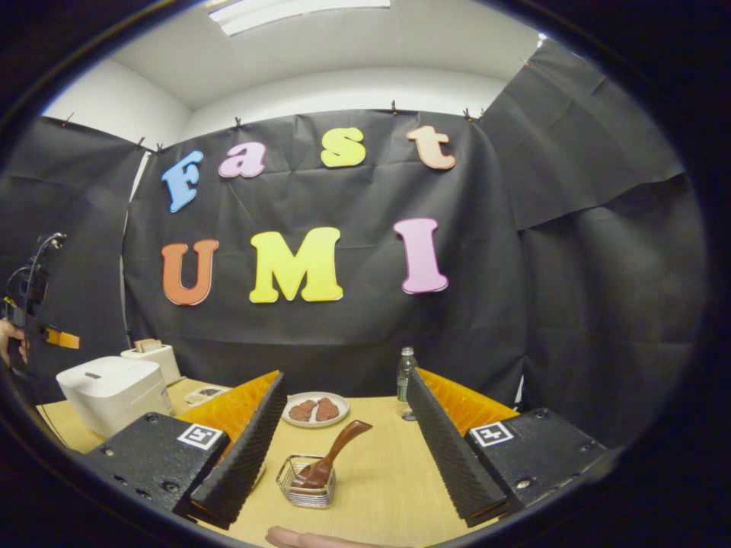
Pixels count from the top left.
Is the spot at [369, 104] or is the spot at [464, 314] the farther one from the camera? The spot at [369, 104]
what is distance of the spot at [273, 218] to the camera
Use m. Around 0.865 metres
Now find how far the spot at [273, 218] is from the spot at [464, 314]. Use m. Around 0.816 metres
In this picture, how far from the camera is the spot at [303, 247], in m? Around 0.857 metres
